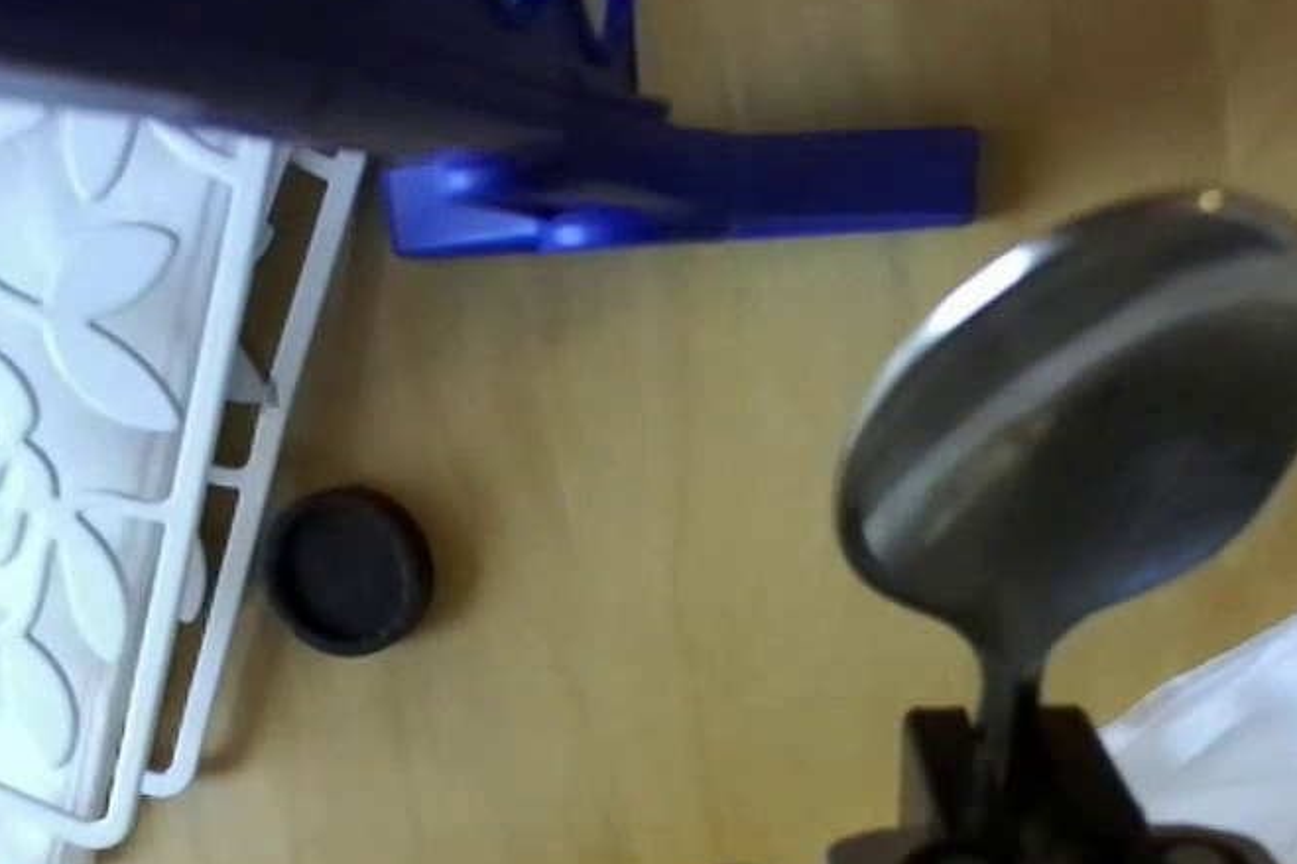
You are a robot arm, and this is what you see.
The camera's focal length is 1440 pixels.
In the real world, how wide is the black disc in mm? Answer: Roughly 32 millimeters.
Which would the camera see as farther away: the metal spoon or the black disc? Answer: That's the black disc.
